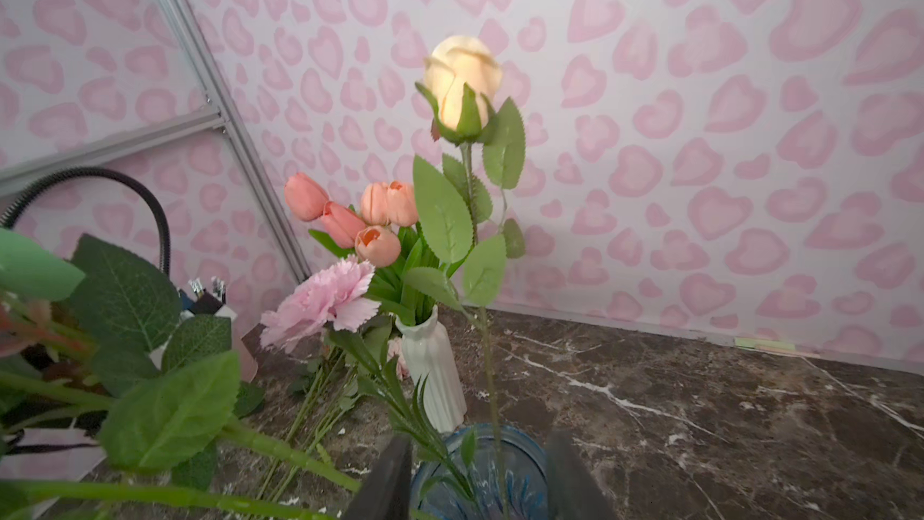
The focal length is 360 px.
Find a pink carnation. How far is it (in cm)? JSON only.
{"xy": [319, 303], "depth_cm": 20.2}
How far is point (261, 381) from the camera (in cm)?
65.1
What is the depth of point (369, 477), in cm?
7.7
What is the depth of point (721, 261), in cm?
52.8
